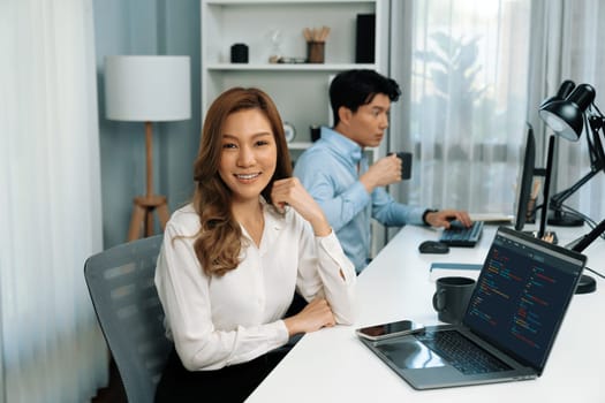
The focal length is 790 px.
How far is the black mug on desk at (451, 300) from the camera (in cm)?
186.0
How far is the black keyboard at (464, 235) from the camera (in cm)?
293.2
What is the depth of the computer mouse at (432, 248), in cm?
272.5
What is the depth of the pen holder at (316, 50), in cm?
393.2
